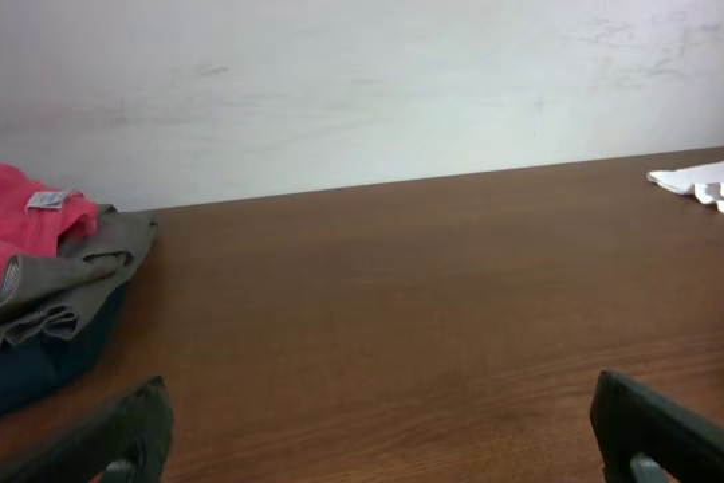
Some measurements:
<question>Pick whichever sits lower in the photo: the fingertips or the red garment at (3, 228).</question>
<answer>the fingertips</answer>
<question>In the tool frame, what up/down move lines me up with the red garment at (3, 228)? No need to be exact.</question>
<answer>down: 0.06 m</answer>
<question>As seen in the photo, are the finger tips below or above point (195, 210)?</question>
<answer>below</answer>
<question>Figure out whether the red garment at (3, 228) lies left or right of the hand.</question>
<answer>left</answer>
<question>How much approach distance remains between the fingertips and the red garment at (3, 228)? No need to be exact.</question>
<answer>approximately 0.23 m</answer>
